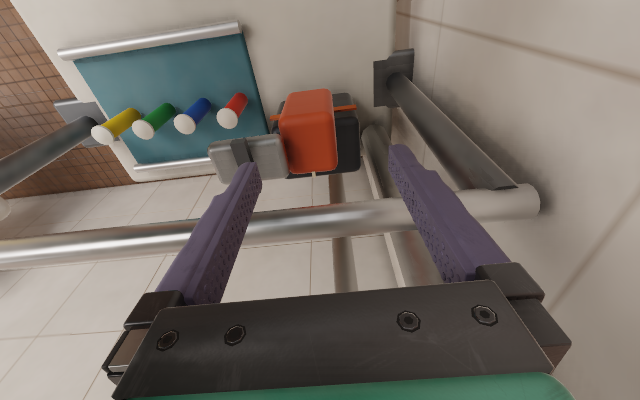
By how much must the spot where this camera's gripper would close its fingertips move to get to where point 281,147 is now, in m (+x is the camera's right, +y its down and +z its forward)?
(-0.041, -0.032, 0.103)

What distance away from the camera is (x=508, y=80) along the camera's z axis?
22.6 centimetres

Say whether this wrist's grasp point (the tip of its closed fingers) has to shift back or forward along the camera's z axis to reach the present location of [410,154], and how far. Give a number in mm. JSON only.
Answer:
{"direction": "back", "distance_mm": 23}

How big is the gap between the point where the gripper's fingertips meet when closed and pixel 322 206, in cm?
5.3

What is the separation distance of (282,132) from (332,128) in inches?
2.11

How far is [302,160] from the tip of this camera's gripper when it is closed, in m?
0.139

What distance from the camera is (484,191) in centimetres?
20.0

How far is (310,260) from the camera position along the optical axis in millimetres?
962

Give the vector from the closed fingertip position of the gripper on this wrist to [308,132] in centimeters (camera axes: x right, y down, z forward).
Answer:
(-1.4, -5.0, 11.4)

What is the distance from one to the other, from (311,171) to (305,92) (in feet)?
0.344

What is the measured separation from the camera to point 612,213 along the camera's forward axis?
152mm

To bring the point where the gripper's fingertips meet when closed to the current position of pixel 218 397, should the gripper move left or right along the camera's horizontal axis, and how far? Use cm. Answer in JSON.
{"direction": "left", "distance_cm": 2.0}

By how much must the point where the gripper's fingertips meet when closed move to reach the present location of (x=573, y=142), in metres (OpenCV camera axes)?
(0.162, -0.016, 0.005)

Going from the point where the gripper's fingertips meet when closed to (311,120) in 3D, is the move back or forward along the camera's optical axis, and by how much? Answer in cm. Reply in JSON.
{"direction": "forward", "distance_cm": 10.7}

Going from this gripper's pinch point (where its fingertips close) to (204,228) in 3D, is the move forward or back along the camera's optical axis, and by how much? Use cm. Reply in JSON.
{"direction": "back", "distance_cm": 5.7}

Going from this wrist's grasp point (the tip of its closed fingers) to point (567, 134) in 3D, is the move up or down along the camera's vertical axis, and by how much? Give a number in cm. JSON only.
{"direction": "up", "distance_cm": 2.2}

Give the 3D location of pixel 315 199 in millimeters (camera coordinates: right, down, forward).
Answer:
(-21, -2, 1240)

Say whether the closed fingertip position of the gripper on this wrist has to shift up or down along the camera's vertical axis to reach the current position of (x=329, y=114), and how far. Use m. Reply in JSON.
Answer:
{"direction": "up", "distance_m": 0.067}

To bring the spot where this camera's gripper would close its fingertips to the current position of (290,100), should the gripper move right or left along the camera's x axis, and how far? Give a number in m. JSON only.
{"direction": "left", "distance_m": 0.037}
